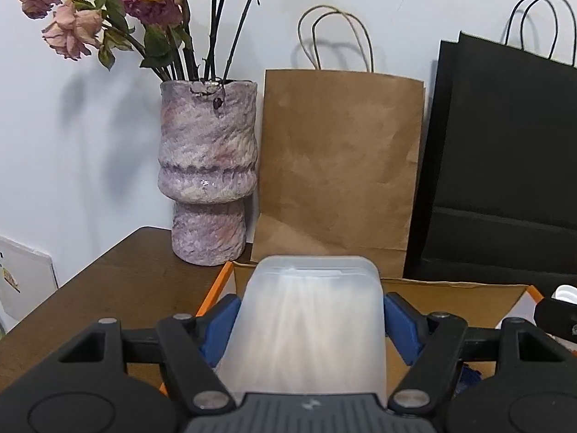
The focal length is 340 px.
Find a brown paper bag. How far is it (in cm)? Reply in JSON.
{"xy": [341, 135], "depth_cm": 40.9}
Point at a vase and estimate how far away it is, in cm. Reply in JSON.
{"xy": [208, 153], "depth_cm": 37.7}
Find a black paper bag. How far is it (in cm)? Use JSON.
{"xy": [522, 145], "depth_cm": 33.2}
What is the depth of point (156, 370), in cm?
26.0
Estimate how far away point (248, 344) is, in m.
0.120
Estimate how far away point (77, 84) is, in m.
0.499
